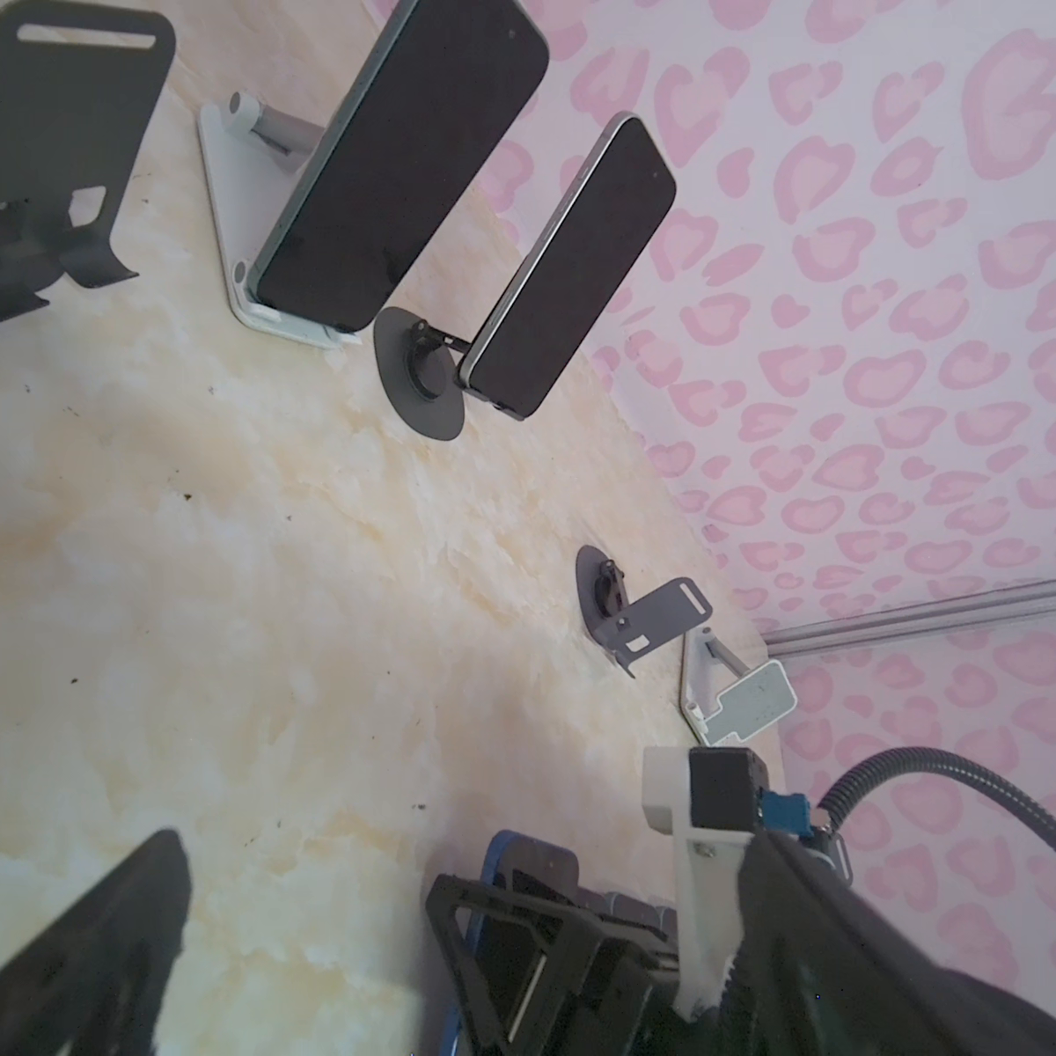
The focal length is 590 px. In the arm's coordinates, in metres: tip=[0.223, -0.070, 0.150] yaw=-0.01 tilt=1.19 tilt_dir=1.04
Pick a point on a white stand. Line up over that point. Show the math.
White stand: pixel (227, 183)
Spot straight below the gripper: (70, 864)
Error right in the picture ≈ -0.010 m (measured in the arm's xy plane; from this camera angle, the point appears right of the landing spot)
Error up in the picture ≈ 0.270 m
Picture right, in the arm's axes = (cos(yaw), sin(yaw)) = (cos(-0.01), sin(-0.01)) = (1.000, -0.010)
Picture up, in the arm's axes = (-sin(yaw), cos(yaw)) = (0.010, 1.000)
Move = error right × picture right + error up × picture up = -0.010 × (1.000, -0.010) + 0.270 × (0.010, 1.000) = (-0.007, 0.270) m
New position = tip + move = (0.223, -0.070) + (-0.007, 0.270) = (0.216, 0.200) m
Length of the move = √((-0.007)² + 0.270²) = 0.270 m
Lined up already (within 0.02 m)? 0.270 ≥ 0.02, so no
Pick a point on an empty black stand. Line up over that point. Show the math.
Empty black stand: pixel (44, 165)
Spot straight below the gripper: (70, 864)
Error right in the picture ≈ -0.074 m
Error up in the picture ≈ 0.163 m
Picture right, in the arm's axes = (cos(yaw), sin(yaw)) = (cos(-0.01), sin(-0.01)) = (1.000, -0.010)
Picture up, in the arm's axes = (-sin(yaw), cos(yaw)) = (0.010, 1.000)
Move = error right × picture right + error up × picture up = -0.074 × (1.000, -0.010) + 0.163 × (0.010, 1.000) = (-0.072, 0.164) m
New position = tip + move = (0.223, -0.070) + (-0.072, 0.164) = (0.151, 0.094) m
Length of the move = √((-0.072)² + 0.164²) = 0.179 m
Lined up already (within 0.02 m)? 0.179 ≥ 0.02, so no
